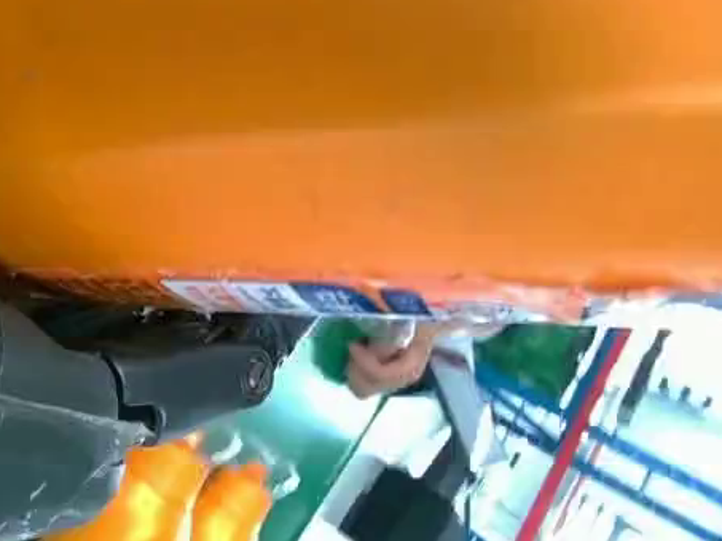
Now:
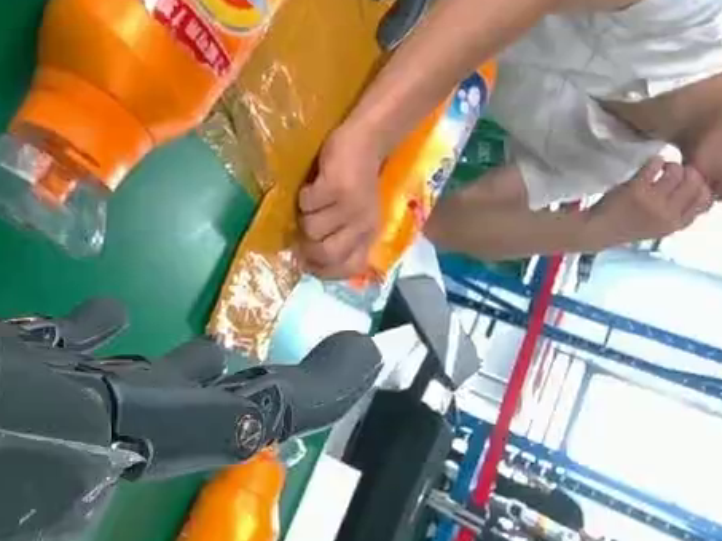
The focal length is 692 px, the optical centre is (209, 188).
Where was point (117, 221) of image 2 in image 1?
hidden
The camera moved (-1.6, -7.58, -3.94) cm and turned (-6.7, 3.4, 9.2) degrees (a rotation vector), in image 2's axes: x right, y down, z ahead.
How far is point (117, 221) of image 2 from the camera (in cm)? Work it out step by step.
Same point in image 1: hidden, so can't triangulate
Depth ≈ 37.1 cm
